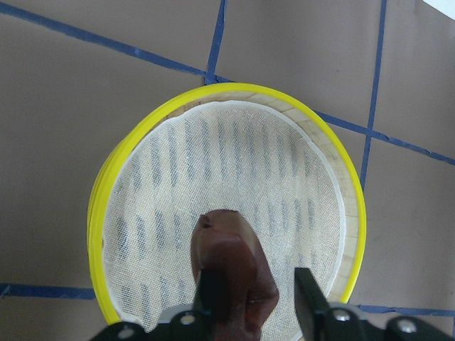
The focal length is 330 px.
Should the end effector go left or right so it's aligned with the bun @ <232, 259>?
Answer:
left
